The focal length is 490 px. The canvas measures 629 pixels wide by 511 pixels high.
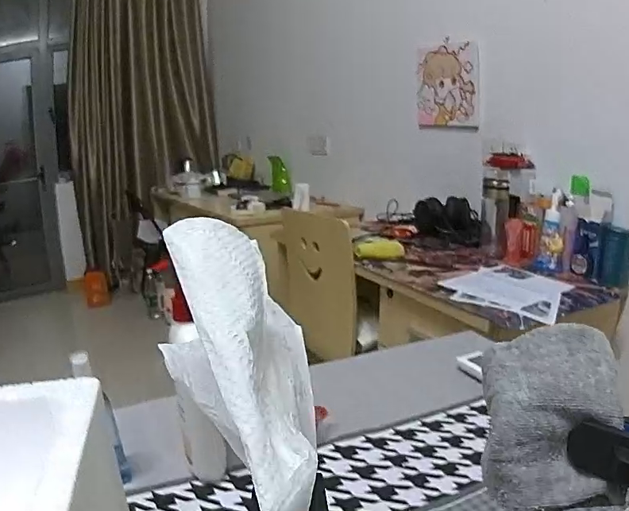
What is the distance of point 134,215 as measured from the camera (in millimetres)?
3203

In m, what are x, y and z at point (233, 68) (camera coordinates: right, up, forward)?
(-0.546, 1.345, 3.273)

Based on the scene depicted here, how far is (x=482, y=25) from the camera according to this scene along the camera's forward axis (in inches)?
54.83

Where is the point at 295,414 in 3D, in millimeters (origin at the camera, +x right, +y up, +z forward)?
(-5, -41, 122)

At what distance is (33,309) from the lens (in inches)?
121.61

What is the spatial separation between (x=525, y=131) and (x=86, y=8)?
3.281 m

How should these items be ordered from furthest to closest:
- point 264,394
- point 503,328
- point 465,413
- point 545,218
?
point 545,218, point 503,328, point 465,413, point 264,394

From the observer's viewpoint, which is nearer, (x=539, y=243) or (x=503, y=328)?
(x=503, y=328)

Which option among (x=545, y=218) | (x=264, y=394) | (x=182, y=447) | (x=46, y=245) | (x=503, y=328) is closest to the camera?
(x=264, y=394)

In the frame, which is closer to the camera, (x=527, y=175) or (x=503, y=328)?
(x=503, y=328)

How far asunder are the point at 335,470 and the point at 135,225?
3.065 metres

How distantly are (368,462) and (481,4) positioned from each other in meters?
1.482

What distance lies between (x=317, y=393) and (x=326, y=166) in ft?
6.304

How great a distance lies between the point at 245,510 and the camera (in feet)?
1.167

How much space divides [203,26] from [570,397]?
13.414 feet

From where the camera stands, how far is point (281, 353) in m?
0.133

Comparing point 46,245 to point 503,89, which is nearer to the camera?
point 503,89

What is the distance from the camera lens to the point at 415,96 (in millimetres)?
1739

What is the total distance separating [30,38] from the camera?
122.04 inches

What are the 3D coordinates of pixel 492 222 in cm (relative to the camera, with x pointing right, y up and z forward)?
(47.6, 10.4, 126.1)

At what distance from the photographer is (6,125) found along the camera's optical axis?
314.1cm

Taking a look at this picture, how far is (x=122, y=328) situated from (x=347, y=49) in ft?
6.426

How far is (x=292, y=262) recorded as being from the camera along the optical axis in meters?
1.435
